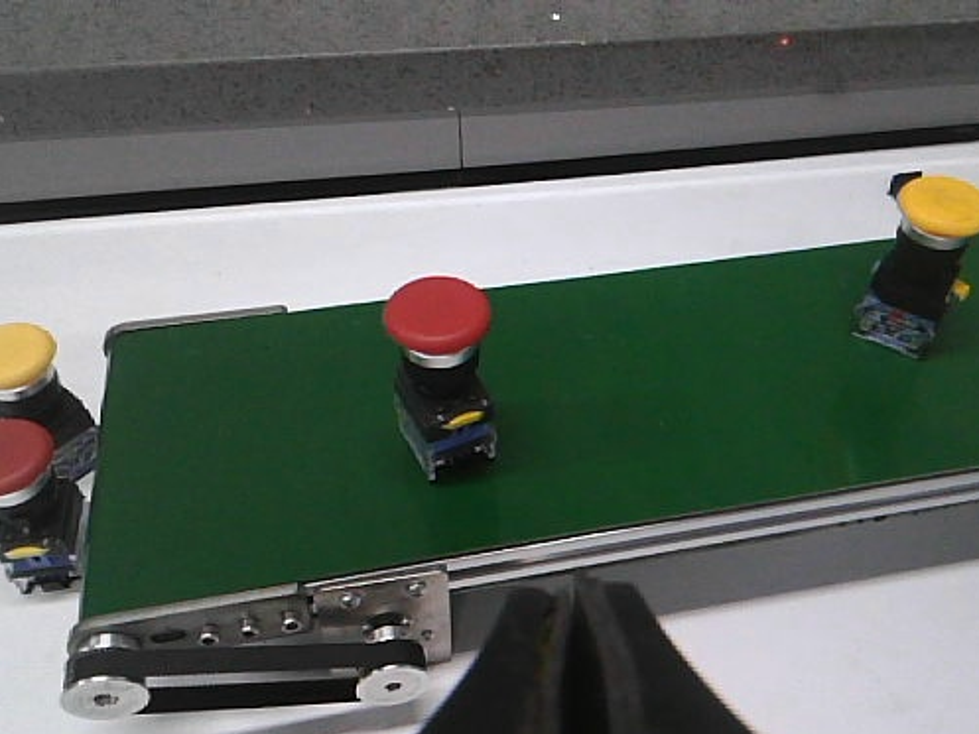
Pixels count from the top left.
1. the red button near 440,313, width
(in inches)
Approximately 1.4 inches.
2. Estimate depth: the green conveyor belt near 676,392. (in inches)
I'd estimate 16.7 inches.
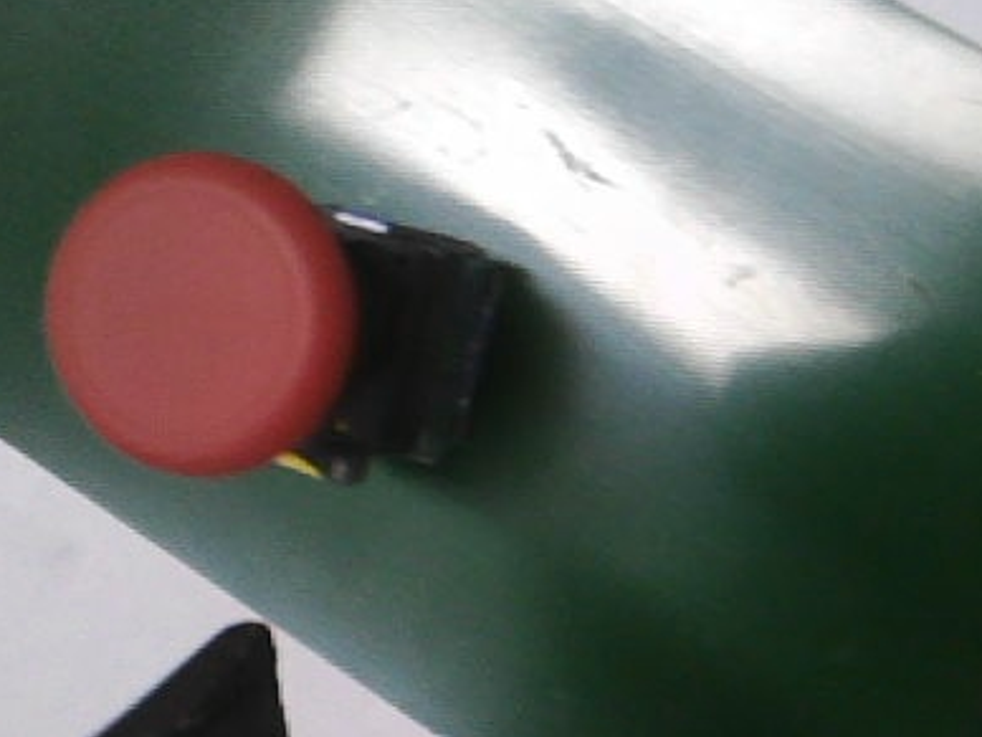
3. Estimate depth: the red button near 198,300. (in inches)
I'd estimate 5.7 inches.
